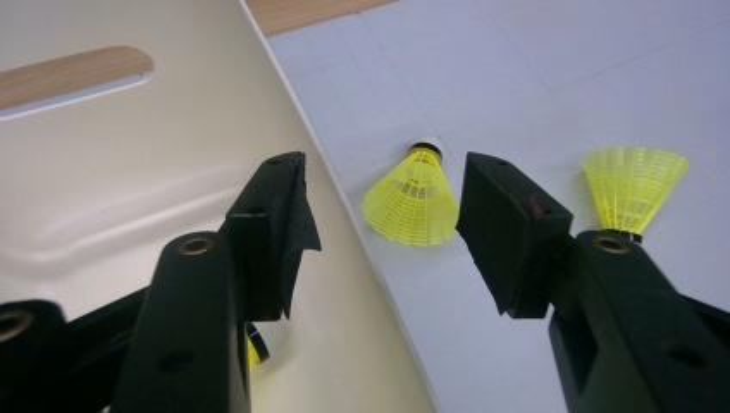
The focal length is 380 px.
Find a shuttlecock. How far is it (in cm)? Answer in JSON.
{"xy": [408, 203], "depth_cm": 25.7}
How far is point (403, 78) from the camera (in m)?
0.33
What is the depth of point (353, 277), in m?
0.26
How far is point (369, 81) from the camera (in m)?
0.32
